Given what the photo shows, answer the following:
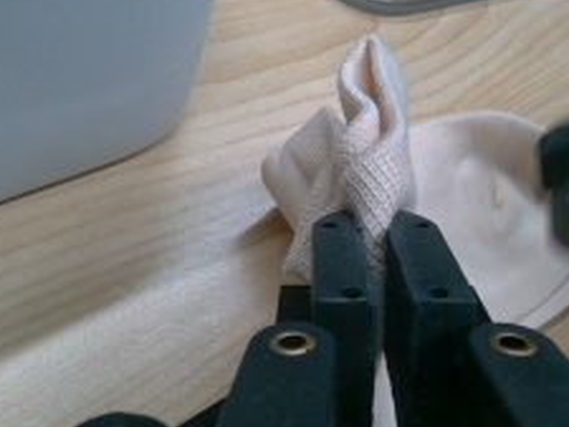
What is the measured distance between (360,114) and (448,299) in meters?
0.06

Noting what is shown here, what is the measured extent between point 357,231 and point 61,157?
97 mm

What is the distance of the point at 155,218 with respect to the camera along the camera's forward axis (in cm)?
17.2

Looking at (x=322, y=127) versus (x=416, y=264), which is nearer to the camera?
(x=416, y=264)

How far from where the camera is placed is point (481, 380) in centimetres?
6.3

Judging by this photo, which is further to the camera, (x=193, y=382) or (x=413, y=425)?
(x=193, y=382)

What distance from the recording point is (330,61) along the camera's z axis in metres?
0.24

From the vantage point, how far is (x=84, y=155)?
0.16 meters

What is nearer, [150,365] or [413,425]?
[413,425]

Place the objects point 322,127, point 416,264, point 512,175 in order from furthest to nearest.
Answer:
point 512,175, point 322,127, point 416,264

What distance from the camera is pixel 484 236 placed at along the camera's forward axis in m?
0.20

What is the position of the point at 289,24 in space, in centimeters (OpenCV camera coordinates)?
(0.3, -8.3, 24.3)

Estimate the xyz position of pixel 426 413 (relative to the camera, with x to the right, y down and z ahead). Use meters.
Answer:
(0.020, 0.028, 0.076)

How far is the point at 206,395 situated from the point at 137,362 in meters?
0.02

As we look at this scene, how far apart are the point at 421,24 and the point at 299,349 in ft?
0.79

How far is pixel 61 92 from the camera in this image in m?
0.14

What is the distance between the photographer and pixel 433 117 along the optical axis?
23.5 centimetres

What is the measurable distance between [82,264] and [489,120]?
0.501 feet

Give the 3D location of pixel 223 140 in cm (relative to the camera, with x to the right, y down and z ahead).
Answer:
(-2.1, -2.6, 19.7)

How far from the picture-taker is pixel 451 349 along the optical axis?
0.07m

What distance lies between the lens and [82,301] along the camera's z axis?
0.500 ft

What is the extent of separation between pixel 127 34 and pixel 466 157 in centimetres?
13.3

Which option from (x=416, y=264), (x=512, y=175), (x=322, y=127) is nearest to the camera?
(x=416, y=264)
